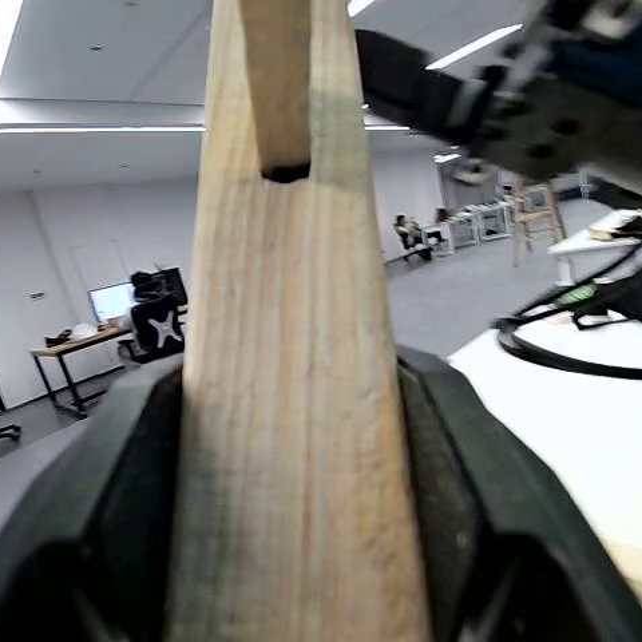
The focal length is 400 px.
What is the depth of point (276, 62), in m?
0.082
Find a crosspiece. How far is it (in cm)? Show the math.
Position in the image: (274, 68)
Opposite edges: (250, 91), (308, 91)
Span in pixels = 308 - 250 = 58 px
True span ≈ 1.2 cm
Distance from the camera = focal length * true span / span in pixels = 400 * 1.2 / 58 = 8.3 cm
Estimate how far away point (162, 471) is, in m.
0.066
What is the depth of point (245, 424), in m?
0.073
